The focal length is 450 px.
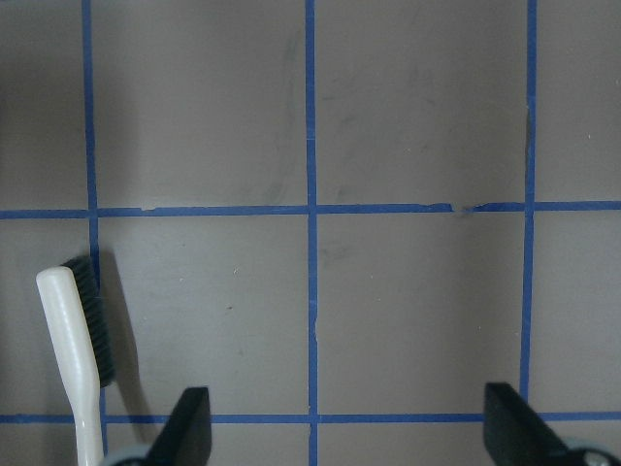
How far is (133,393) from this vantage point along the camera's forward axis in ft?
1.687

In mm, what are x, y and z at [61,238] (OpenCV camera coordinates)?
(-285, 9, 500)

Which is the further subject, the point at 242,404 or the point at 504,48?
the point at 242,404

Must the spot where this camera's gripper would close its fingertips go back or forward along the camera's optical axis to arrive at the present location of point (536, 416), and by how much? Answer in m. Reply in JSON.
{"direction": "back", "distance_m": 0.038}

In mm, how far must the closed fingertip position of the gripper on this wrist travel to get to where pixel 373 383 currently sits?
370

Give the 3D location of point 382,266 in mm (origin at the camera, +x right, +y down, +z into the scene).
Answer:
(74, 40, 496)

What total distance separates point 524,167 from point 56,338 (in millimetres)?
520

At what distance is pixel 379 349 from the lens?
19.83 inches

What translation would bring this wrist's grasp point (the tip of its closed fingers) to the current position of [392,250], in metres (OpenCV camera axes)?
(0.073, -0.037, 0.335)

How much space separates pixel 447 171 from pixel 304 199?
159mm

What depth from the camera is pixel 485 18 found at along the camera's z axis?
47.3 cm

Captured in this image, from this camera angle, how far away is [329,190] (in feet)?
1.610

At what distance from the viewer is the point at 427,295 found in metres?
0.498

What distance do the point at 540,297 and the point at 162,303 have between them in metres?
0.422

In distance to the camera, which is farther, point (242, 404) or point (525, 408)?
point (242, 404)

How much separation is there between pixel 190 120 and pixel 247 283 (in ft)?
0.620

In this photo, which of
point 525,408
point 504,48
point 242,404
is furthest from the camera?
point 242,404

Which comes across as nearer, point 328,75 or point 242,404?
point 328,75

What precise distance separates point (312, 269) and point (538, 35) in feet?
1.138

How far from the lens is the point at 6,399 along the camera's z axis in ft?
1.701

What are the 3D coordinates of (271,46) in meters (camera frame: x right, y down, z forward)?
(-0.048, -0.196, 0.479)

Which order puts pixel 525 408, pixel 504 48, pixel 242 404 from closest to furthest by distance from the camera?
1. pixel 525 408
2. pixel 504 48
3. pixel 242 404

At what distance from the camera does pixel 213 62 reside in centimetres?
48.1

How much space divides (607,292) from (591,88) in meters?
0.223

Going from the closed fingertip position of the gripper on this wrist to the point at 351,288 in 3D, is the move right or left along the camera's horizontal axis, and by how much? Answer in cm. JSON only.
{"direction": "right", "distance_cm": 2.9}

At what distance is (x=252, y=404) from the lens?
512mm

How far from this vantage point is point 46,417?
1.702 feet
